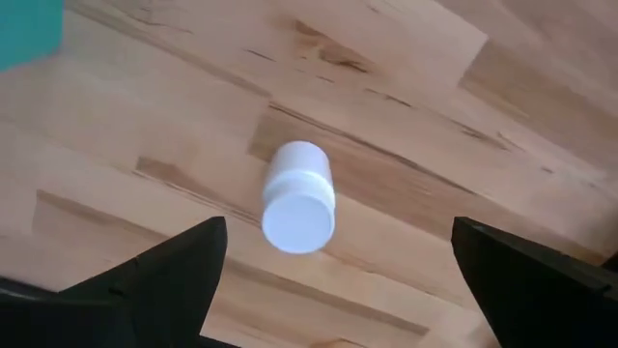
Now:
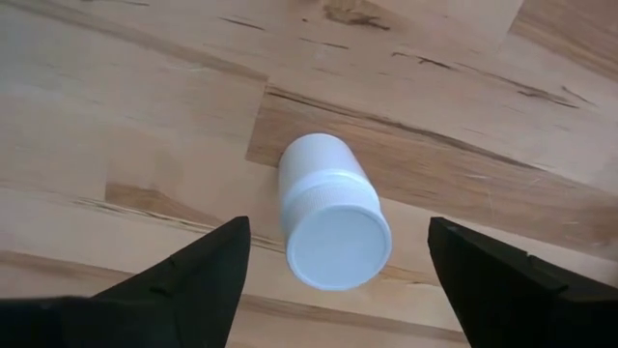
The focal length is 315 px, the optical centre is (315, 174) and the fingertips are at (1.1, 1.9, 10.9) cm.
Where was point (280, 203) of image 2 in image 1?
[263, 188]
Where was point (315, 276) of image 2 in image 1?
[277, 239]
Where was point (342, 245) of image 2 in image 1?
[299, 220]
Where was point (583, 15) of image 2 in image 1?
[517, 83]
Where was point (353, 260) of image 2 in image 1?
[306, 233]
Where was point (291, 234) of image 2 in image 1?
[265, 211]
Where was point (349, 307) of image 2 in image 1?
[312, 284]
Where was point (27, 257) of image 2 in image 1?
[76, 205]
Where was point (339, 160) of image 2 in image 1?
[312, 163]
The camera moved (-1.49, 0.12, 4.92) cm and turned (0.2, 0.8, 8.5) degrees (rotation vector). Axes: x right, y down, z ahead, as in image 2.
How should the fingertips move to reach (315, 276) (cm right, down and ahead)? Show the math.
In image 1: (277, 239)
Lens distortion: small
Without the rotation = (277, 239) rotated by (-0.2, -0.8, -8.5) degrees = (283, 245)
Parallax in x = 283 - 315 = -32 px
Pixels from centre = 283 - 315 = -32 px
Depth = (focal length · move right - pixels from centre · move ahead) / parallax = (315 · (-1.49) - (-32) · 4.92) / (-32) = (-469.35 - (-157.44)) / (-32) = -311.91 / (-32) = 9.7 cm
Right of the camera = (x - centre x) · depth / focal length = (315 - 315) · 9.7 / 315 = 0.0 cm
Down from the camera = (y - centre y) · depth / focal length = (276 - 174) · 9.7 / 315 = 3.1 cm
From the fingertips = (right, down, depth) - fingertips = (0.0, 3.1, 9.7) - (1.1, 1.9, 10.9) = (-1.1, 1.2, -1.2) cm
Between the fingers? yes
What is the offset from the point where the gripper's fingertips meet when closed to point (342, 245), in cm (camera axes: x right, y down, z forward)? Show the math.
In image 1: (299, 220)
Lens distortion: small
Without the rotation = (299, 220) rotated by (-0.2, -0.8, -8.5) degrees = (302, 223)
Parallax in x = 302 - 342 = -40 px
Pixels from centre = 302 - 315 = -13 px
Depth = (focal length · move right - pixels from centre · move ahead) / parallax = (315 · (-1.49) - (-13) · 4.92) / (-40) = (-469.35 - (-63.96)) / (-40) = -405.39 / (-40) = 10.1 cm
Right of the camera = (x - centre x) · depth / focal length = (342 - 315) · 10.1 / 315 = 0.9 cm
Down from the camera = (y - centre y) · depth / focal length = (245 - 174) · 10.1 / 315 = 2.3 cm
From the fingertips = (right, down, depth) - fingertips = (0.9, 2.3, 10.1) - (1.1, 1.9, 10.9) = (-0.2, 0.4, -0.8) cm
Between the fingers? yes
